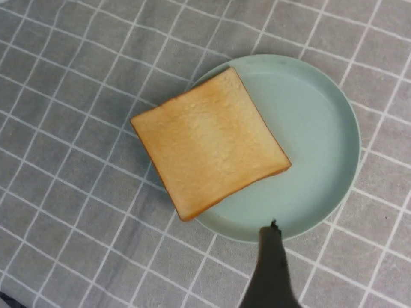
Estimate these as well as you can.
camera-to-slice seen at [207, 140] distance (mm) ... 369
the plate seen at [312, 128] to the slice seen at [207, 140] dist (mm) ... 105
distance from the spot at [201, 56] to the spot at [230, 137] (mm) ... 117
dist the spot at [364, 97] to the spot at [386, 141] (mm) ... 48
